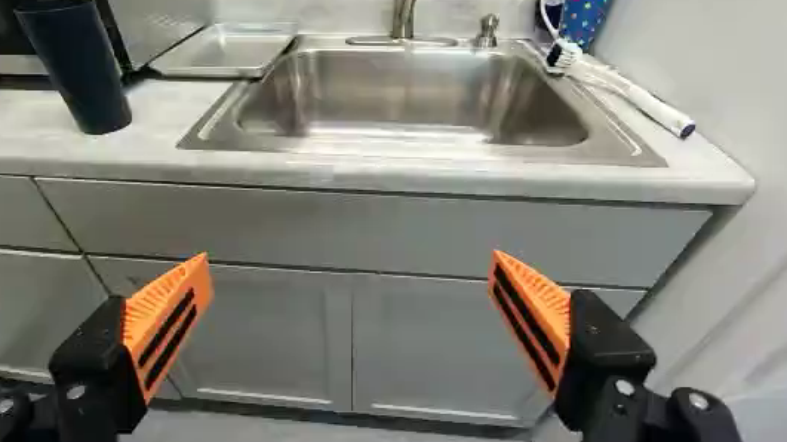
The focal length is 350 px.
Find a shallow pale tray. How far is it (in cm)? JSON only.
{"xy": [223, 48], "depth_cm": 76.9}
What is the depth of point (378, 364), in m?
0.634
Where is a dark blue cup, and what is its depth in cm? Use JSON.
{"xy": [77, 66], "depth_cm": 41.7}
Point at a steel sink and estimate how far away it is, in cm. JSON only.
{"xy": [408, 107], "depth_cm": 78.7}
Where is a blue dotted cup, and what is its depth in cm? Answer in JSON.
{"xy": [586, 9], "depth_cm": 63.7}
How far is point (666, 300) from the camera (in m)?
0.479
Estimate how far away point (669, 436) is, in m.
0.098
